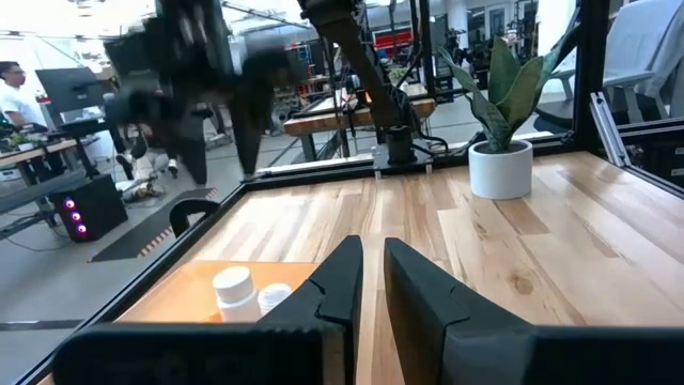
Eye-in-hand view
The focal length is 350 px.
How far off is the spot at pixel (11, 249) from whoever took this picture? (in cm) Answer: About 346 cm from the camera.
Could you estimate how far the spot at pixel (537, 178) is from the camera? (in cm) Answer: The depth is 62 cm.
depth check: the spot at pixel (220, 210) vs the spot at pixel (612, 68), which is farther Answer: I'd go with the spot at pixel (612, 68).
From the camera's point of view, is the spot at pixel (28, 28) more than 200 cm away? Yes or no? Answer: yes
What's the distance to the spot at pixel (500, 213) from the camera position? (in cm) Answer: Roughly 52 cm from the viewpoint.
distance from camera to the spot at pixel (142, 218)? (in cm) Answer: Somewhere near 363 cm.
